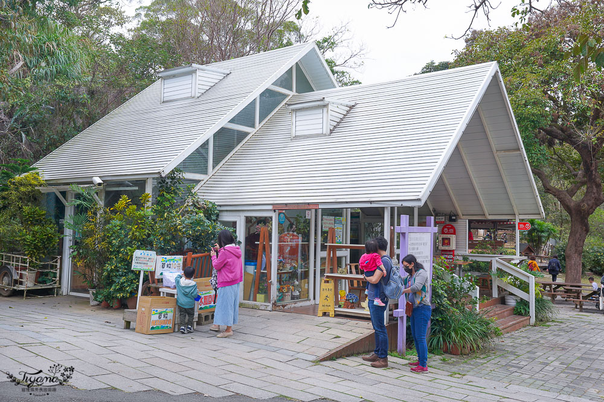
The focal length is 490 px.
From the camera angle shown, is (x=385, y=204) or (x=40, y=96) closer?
(x=385, y=204)

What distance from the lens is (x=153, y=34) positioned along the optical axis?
2673 centimetres

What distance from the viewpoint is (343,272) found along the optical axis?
10922 millimetres

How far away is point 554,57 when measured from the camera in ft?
61.7

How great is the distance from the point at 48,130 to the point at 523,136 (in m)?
17.2

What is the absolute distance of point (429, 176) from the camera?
28.9 ft

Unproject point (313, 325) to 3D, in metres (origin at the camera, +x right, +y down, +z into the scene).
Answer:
(0.20, 2.23, 8.85)

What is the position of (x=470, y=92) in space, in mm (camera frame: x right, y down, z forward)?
(3734, -2400, 10953)

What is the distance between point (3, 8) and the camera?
10117 mm

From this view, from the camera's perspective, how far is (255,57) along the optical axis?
16203mm

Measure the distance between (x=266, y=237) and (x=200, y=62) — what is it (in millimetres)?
16885

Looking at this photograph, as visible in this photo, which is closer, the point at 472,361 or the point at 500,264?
the point at 472,361

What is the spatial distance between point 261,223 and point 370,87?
5.40m

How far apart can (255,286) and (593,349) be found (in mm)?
7046

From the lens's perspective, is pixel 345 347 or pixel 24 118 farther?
pixel 24 118

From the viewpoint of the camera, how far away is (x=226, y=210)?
36.7 ft

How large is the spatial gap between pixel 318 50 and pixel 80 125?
31.4 feet

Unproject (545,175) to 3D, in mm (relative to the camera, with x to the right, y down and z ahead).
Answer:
(10053, -1049, 20406)

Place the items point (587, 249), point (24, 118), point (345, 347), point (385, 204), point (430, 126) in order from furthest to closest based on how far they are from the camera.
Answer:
point (587, 249) → point (24, 118) → point (430, 126) → point (385, 204) → point (345, 347)

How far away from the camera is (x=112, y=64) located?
2142cm

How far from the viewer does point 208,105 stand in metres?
13.7

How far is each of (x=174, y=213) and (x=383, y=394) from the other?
6.02 metres

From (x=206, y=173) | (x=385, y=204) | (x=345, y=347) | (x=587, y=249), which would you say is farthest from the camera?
(x=587, y=249)
